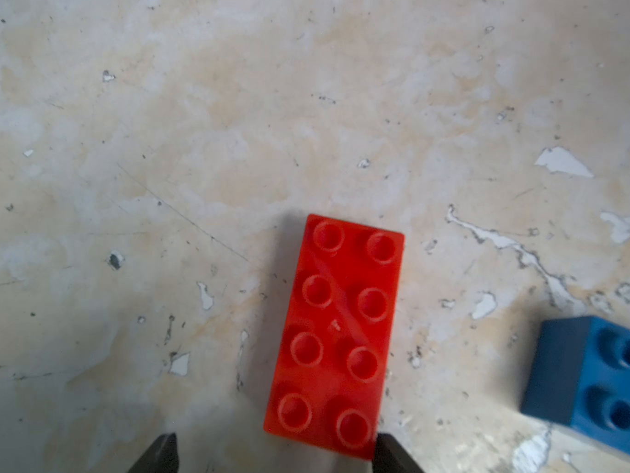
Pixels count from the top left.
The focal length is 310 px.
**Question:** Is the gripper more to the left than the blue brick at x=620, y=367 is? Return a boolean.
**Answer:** true

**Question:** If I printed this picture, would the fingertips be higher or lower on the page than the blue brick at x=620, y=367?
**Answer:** lower

